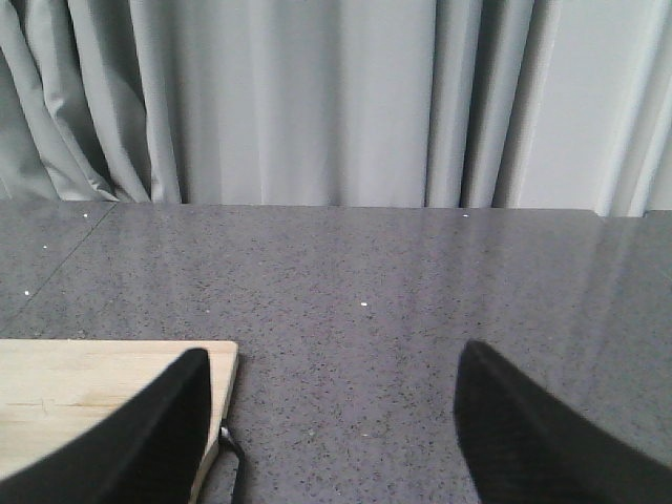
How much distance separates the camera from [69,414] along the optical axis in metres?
0.356

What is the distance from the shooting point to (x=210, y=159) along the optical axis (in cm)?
72.4

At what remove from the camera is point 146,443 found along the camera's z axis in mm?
76

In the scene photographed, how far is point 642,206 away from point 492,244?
25.6 centimetres

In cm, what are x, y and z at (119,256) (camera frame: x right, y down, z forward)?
(-25.0, 1.8, 58.6)

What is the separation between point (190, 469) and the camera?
9.6 cm

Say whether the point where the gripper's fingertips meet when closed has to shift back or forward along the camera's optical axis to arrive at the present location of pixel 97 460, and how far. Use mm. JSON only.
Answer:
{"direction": "back", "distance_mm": 46}

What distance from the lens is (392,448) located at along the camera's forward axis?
35.8 cm

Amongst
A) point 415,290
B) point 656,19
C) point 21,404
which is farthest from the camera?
point 656,19

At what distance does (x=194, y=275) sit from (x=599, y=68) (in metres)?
0.551

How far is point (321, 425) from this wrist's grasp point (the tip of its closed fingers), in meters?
0.277

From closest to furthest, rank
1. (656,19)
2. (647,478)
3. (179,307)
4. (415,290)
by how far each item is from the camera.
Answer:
(647,478) < (179,307) < (415,290) < (656,19)

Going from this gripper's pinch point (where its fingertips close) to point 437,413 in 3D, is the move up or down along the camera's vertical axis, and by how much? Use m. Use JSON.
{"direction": "down", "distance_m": 0.098}

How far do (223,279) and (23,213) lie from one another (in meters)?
0.326

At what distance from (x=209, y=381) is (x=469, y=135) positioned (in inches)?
25.92

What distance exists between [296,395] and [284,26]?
0.439 metres

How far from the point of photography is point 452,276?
0.568 meters

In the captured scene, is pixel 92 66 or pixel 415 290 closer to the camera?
pixel 415 290

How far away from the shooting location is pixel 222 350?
419 mm

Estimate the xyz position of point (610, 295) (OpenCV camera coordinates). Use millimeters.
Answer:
(282, 57, 541)

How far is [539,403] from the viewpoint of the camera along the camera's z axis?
8.6cm

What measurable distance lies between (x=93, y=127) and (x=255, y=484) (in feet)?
1.735

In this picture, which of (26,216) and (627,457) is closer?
(627,457)

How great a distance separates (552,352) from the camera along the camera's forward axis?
455 millimetres

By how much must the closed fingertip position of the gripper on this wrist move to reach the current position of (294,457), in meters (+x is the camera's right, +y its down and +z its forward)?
(-0.032, 0.115, 0.233)

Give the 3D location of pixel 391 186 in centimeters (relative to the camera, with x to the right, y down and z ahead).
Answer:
(7.2, -7.7, 72.4)
